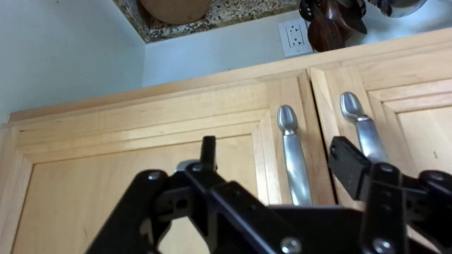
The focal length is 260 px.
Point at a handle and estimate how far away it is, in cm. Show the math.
Position in the image: (287, 124)
Opposite edges: (285, 157), (303, 154)
Size in the image = √((303 − 285)² + (157 − 154)²) = 18 px
Physical size ≈ 1.4 cm
Depth = focal length × physical size / size in the image = 260 × 1.4 / 18 = 20.2 cm
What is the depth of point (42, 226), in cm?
26.3
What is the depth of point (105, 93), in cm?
54.7
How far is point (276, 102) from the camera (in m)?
0.238
